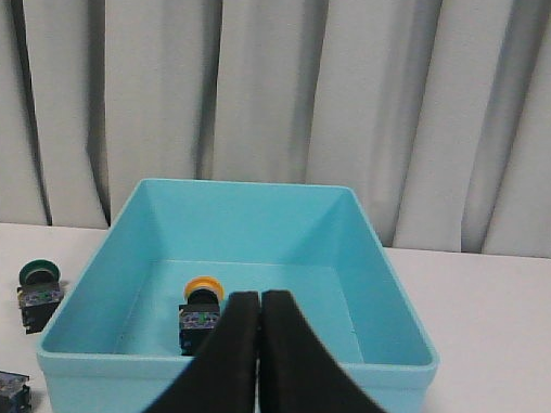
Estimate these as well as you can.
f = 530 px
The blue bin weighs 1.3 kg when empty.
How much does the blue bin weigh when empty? The blue bin weighs 1.3 kg when empty.
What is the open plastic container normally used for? Holding or storing things
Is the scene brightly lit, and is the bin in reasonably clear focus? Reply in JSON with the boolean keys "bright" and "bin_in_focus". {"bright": true, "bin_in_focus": true}
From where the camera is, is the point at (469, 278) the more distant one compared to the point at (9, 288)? Yep.
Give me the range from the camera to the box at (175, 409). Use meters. 0.069
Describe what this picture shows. A dark two-fingered gripper reaches toward a light blue open bin on a white table, with a small black object with an orange round top inside the bin, two more dark objects to the left, and a pale curtain behind.
